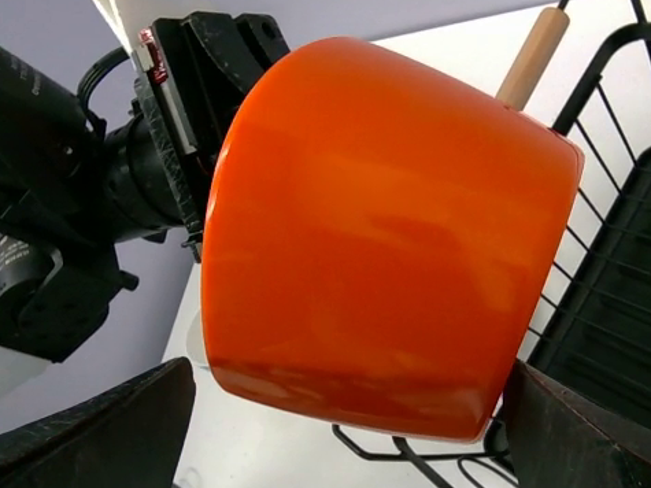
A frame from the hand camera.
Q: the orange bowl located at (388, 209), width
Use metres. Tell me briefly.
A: The width of the orange bowl located at (388, 209) is 0.078 m.
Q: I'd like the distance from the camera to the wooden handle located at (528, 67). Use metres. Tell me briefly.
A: Looking through the camera, the wooden handle located at (528, 67) is about 0.313 m away.
